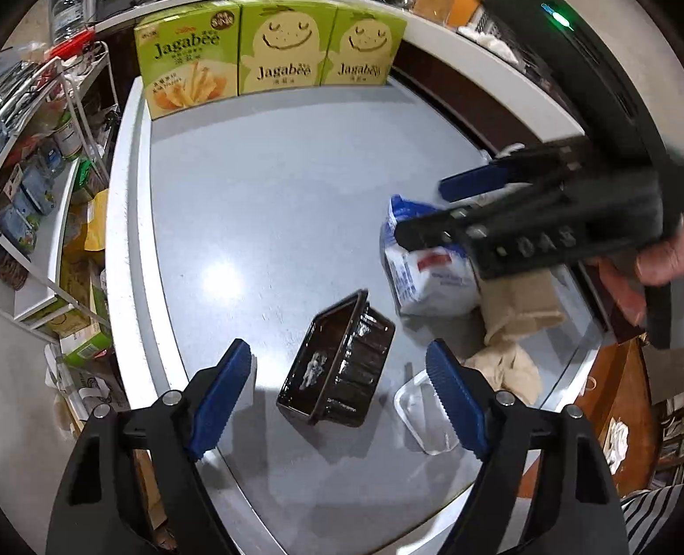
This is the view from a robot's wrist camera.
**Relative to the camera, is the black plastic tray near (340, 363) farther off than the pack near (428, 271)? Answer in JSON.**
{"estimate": false}

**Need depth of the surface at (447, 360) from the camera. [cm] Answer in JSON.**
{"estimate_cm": 9.3}

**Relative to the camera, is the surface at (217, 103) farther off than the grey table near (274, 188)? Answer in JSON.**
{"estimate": true}

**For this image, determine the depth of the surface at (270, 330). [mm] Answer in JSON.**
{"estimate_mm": 139}

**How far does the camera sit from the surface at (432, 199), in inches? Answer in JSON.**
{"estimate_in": 8.4}

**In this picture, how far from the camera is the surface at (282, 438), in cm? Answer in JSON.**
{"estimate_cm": 11.5}

